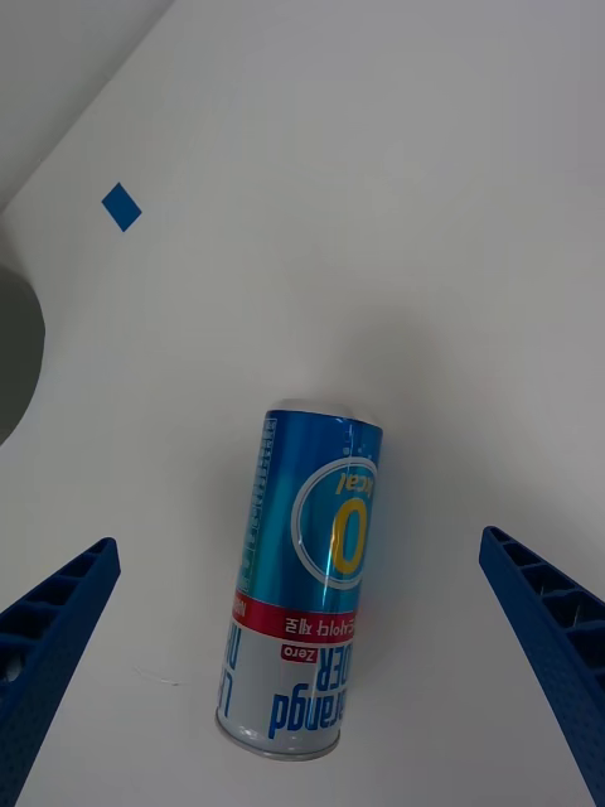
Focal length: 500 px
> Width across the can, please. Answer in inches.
Something like 1.9 inches.
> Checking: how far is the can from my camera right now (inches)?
That's 7.4 inches.
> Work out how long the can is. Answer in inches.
Around 5.1 inches long.
